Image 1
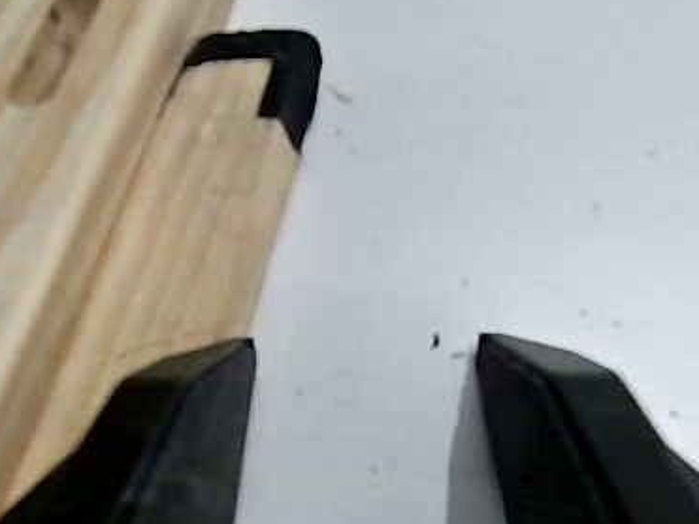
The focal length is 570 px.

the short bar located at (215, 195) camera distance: 11.6 cm
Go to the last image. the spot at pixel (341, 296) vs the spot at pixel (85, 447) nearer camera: the spot at pixel (85, 447)
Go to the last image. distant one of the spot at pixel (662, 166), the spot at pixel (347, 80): the spot at pixel (347, 80)
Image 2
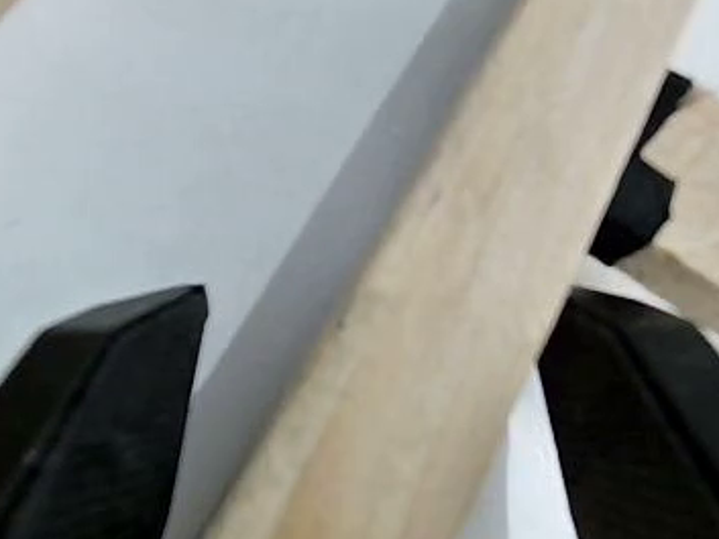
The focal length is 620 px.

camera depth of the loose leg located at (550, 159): 8.8 cm
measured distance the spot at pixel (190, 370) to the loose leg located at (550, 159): 6.0 cm
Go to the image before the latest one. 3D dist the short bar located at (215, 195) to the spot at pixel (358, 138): 3.4 cm
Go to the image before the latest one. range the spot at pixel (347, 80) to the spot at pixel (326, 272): 5.1 cm
